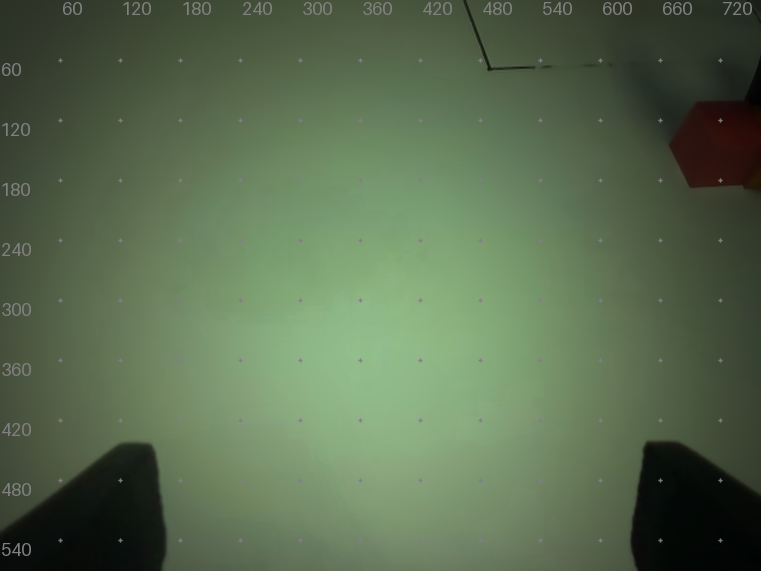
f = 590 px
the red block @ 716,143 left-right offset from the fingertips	22.3 cm to the right
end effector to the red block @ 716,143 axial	31.1 cm
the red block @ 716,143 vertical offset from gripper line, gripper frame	0.2 cm up
